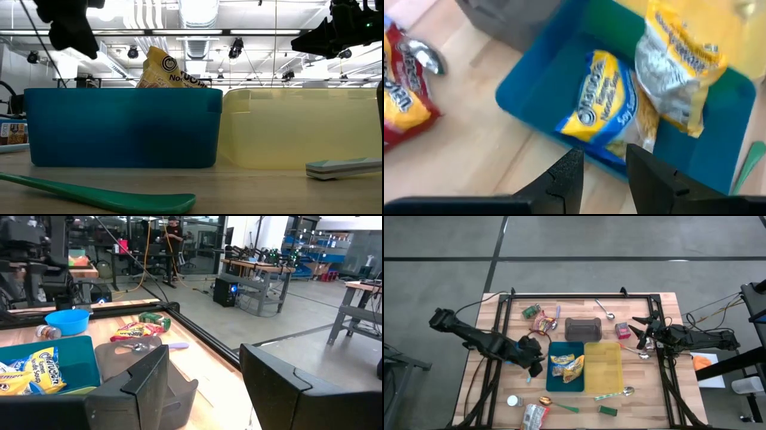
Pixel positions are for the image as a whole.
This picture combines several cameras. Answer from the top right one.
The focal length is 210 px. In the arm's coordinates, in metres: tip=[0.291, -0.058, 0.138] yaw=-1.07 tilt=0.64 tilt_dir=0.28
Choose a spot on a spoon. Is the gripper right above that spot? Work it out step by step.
Spoon: pixel (425, 57)
Where the gripper would land: (576, 165)
Gap right in the image ≈ -0.190 m
Gap up in the image ≈ 0.129 m
Image right, in the arm's axes = (cos(yaw), sin(yaw)) = (cos(-1.07), sin(-1.07)) = (0.480, -0.877)
Image up, in the arm's axes = (-sin(yaw), cos(yaw)) = (0.877, 0.480)
Move = gap right × image right + gap up × image up = -0.190 × (0.480, -0.877) + 0.129 × (0.877, 0.480) = (0.022, 0.229) m
Goal = tip + move = (0.291, -0.058) + (0.022, 0.229) = (0.313, 0.171) m
Distance to move = √(0.022² + 0.229²) = 0.230 m
Lined up (within 0.02 m)? 0.230 ≥ 0.02, so no
